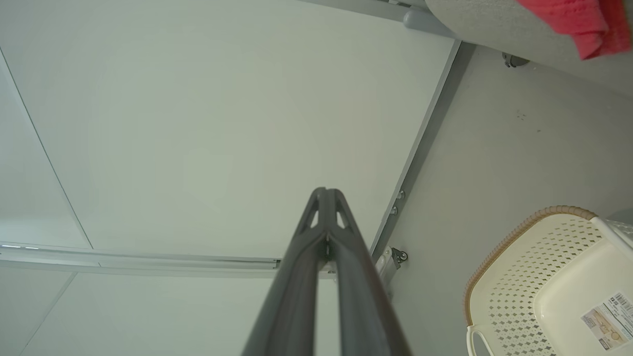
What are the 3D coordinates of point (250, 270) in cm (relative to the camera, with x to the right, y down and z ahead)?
(-26.9, 38.1, 103.7)

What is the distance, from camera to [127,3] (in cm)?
56.5

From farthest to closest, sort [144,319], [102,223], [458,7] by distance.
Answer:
1. [102,223]
2. [144,319]
3. [458,7]

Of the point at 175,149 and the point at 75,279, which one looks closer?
the point at 175,149

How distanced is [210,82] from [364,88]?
1.412 ft

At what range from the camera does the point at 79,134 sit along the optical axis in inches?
28.75

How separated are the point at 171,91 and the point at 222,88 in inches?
5.50

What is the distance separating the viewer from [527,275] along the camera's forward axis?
0.436m

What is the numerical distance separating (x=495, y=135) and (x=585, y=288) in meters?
0.359

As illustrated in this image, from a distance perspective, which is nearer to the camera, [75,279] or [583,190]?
[583,190]

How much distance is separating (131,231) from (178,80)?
2.137 ft

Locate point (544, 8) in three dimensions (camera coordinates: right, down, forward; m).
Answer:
(0.142, -0.106, 0.147)

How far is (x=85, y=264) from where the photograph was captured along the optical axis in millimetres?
976

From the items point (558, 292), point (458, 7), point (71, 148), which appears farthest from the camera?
point (71, 148)

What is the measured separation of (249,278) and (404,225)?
64.9 cm

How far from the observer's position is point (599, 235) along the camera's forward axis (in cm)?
36.3

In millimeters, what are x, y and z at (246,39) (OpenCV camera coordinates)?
(-177, -352, 632)

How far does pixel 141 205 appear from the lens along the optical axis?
0.898 m

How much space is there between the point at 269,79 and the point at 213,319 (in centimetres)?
80.0

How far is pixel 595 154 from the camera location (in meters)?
0.402

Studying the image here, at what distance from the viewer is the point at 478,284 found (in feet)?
1.480

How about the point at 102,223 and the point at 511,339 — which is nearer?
the point at 511,339

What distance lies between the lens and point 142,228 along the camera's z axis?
0.961m
